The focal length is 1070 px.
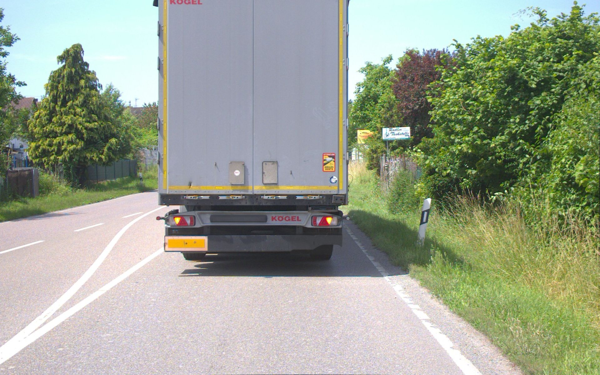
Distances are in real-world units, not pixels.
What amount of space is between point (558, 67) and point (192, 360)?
13.3 meters

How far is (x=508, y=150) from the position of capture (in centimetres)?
1994

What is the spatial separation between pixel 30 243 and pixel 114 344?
11886 mm

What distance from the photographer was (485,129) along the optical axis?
801 inches

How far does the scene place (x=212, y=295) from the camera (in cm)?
1248

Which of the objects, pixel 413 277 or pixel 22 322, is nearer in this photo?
pixel 22 322

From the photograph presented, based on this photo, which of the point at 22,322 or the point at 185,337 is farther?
the point at 22,322

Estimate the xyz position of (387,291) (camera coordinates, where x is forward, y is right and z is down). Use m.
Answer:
(13.03, 1.08, 1.30)

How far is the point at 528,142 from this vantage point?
61.7 ft

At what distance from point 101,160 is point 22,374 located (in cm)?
4753

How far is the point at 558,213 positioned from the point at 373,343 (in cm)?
693

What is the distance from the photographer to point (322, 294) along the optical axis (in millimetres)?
12711

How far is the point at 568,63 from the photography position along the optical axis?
20.1 metres

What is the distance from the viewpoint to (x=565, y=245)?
49.5 ft

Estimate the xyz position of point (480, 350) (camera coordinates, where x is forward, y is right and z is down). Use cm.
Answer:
(875, 149, 135)

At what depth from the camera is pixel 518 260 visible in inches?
641

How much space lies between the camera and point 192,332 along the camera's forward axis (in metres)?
9.67

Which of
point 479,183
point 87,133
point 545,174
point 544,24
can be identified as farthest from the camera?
point 87,133

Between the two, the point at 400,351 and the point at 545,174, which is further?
the point at 545,174

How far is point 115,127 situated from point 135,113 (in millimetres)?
3110

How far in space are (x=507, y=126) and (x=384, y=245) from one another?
3557 mm

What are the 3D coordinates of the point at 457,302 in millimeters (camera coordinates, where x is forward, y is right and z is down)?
(11233, 1674, 1239)

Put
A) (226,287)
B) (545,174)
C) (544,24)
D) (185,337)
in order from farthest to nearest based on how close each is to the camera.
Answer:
1. (544,24)
2. (545,174)
3. (226,287)
4. (185,337)
